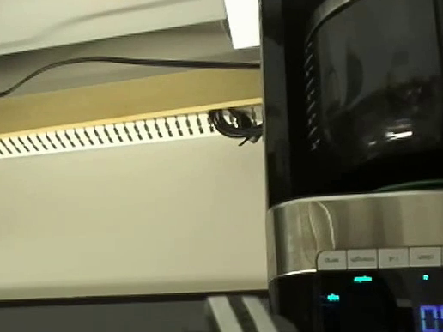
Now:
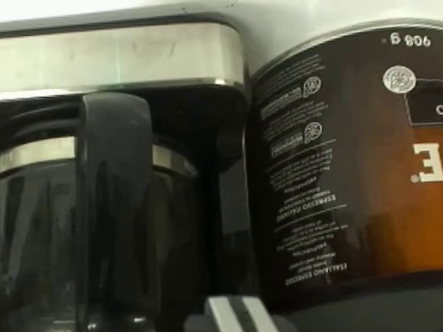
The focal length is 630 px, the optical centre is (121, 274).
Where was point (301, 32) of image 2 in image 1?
out of view
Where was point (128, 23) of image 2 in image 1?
out of view
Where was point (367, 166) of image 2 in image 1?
out of view
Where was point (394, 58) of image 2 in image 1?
out of view
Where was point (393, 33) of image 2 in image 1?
out of view
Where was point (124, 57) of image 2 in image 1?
out of view
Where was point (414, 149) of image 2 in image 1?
out of view
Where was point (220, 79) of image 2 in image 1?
out of view
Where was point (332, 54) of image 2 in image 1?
out of view
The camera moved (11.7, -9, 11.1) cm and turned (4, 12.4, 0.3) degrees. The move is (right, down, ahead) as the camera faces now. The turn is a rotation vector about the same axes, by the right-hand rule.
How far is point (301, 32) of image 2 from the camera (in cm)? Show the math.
Match in image 1: out of view, so can't triangulate
Depth by eye ≈ 37.4 cm
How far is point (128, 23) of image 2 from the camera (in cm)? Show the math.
Match in image 1: out of view, so can't triangulate
Depth by eye ≈ 34.5 cm
